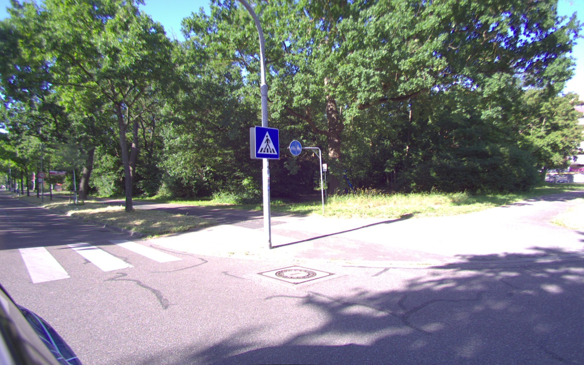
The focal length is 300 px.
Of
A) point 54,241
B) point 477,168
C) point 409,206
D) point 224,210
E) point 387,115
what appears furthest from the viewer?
point 477,168

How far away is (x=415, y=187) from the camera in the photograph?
26032mm

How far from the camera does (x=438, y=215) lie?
11882mm

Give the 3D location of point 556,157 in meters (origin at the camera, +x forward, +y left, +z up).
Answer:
(32.60, -28.91, 2.55)

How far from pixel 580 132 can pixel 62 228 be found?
44.0m

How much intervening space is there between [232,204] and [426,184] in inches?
630

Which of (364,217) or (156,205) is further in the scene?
(156,205)

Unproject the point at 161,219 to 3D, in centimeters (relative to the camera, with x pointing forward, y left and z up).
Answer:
(1291, 535, -157)

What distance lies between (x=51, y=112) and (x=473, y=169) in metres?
34.8

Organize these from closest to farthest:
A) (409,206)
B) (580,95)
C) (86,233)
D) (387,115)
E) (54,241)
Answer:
(54,241)
(86,233)
(409,206)
(387,115)
(580,95)

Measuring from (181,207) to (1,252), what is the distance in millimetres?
12425

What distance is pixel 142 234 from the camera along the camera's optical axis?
31.8 feet

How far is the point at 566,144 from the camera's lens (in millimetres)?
31731

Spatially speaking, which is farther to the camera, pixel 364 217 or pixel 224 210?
pixel 224 210

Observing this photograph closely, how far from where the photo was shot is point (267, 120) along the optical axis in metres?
22.4

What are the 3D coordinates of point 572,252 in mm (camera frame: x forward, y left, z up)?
(6508, -6116, -1481)

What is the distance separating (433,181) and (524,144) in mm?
17477

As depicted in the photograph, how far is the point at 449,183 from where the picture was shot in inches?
967

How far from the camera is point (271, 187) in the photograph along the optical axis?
72.5 feet

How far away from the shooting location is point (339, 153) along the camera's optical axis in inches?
875

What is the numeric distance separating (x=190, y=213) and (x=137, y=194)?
26.2m

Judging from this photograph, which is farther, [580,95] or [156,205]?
[580,95]

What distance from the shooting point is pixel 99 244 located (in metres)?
8.60
